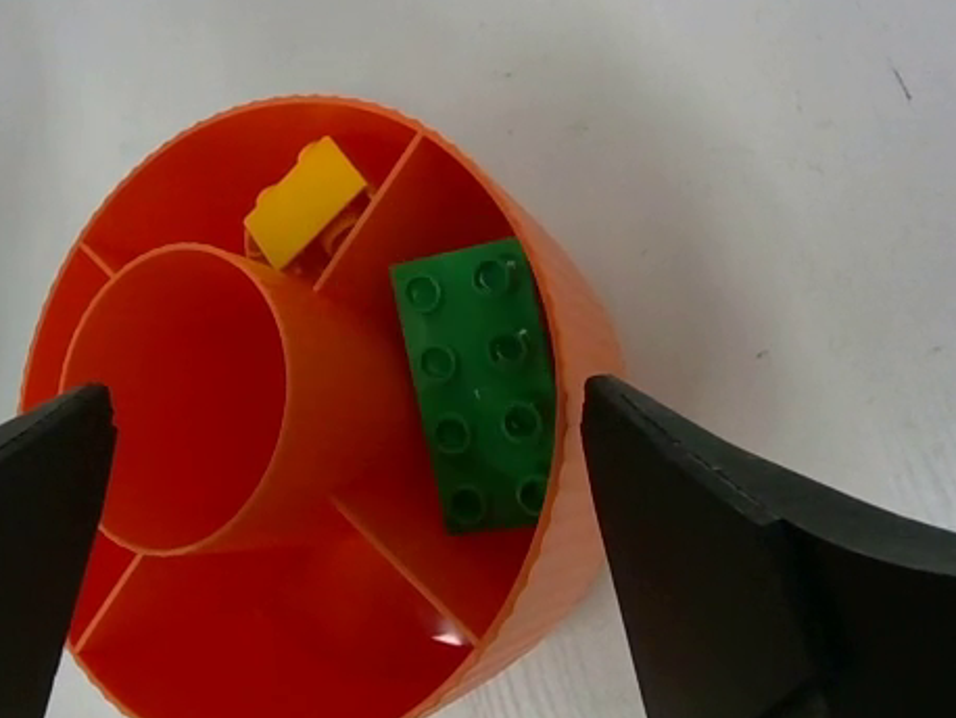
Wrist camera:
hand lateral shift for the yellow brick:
left: 1.5 centimeters
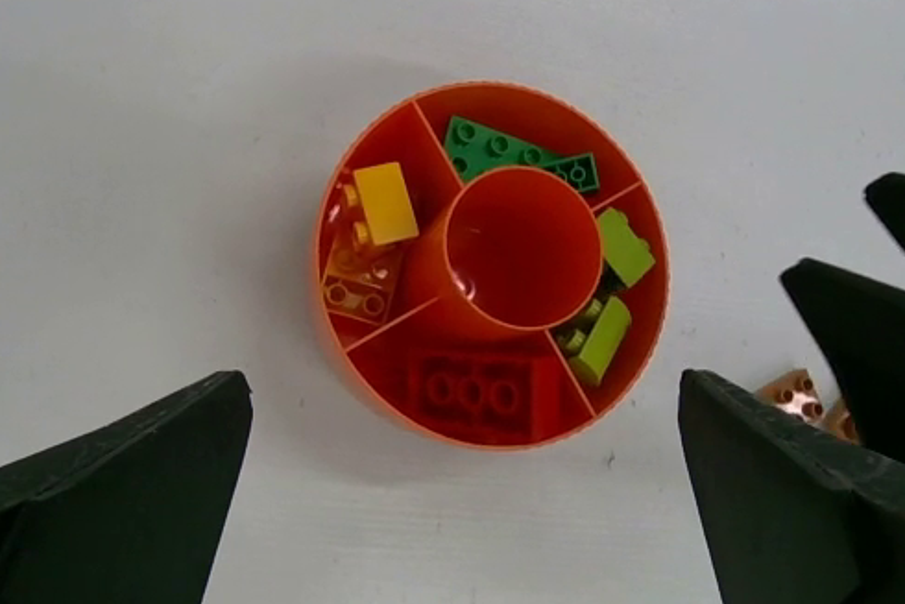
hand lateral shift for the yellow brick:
left: 3.6 centimeters
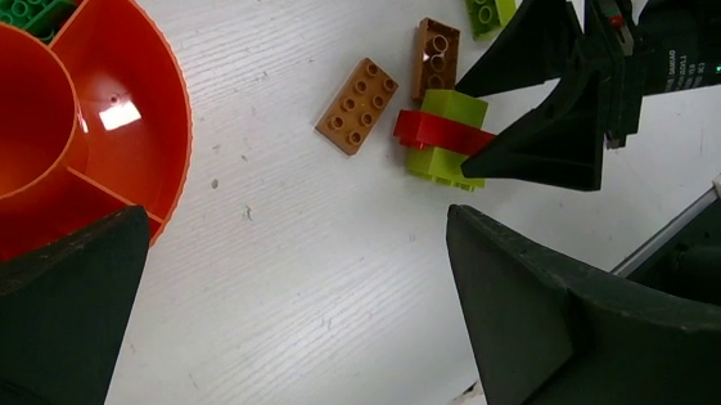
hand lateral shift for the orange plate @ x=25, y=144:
left: 13.8 centimeters
